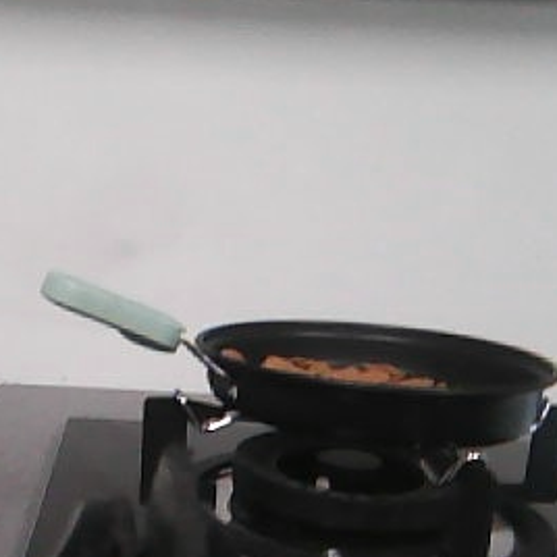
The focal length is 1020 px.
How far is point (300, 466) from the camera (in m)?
0.467
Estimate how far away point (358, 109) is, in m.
0.719
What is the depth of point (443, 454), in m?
0.417
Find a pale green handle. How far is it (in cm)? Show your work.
Position in the image: (113, 310)
Opposite edges: (45, 278), (183, 344)
Apparent size = sqrt((183 - 45)^2 + (344 - 278)^2) = 153 px
True size: about 6.6 cm
Distance from the camera = focal length * true size / apparent size = 1020 * 6.6 / 153 = 44.0 cm
